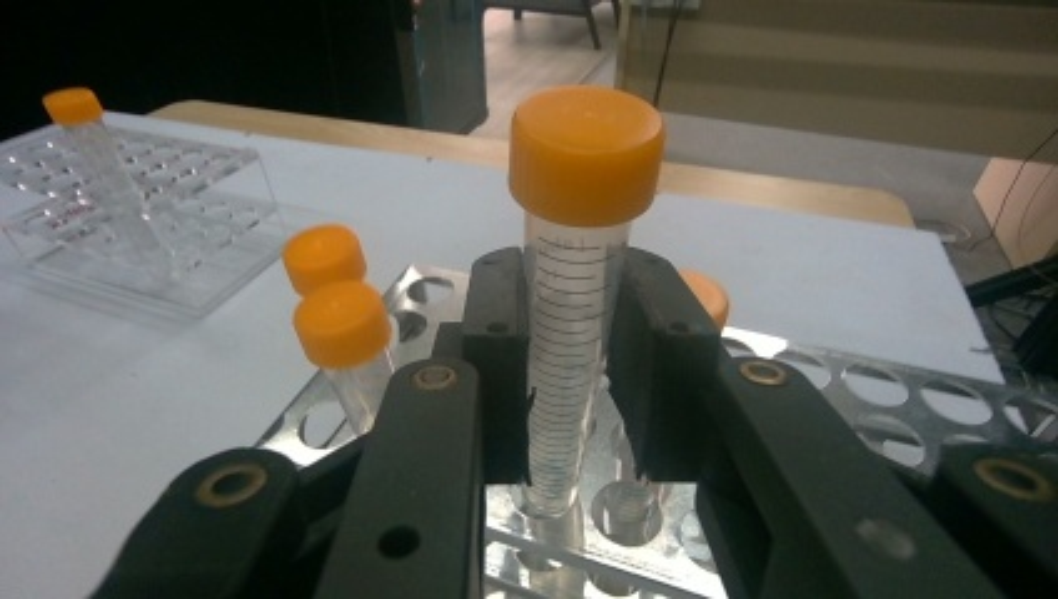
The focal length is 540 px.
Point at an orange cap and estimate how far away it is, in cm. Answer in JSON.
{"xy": [585, 131], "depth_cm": 6.1}
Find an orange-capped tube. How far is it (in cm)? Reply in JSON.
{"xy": [340, 315], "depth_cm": 12.4}
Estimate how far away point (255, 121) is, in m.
0.61
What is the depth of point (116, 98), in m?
0.95
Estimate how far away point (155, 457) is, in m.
0.24
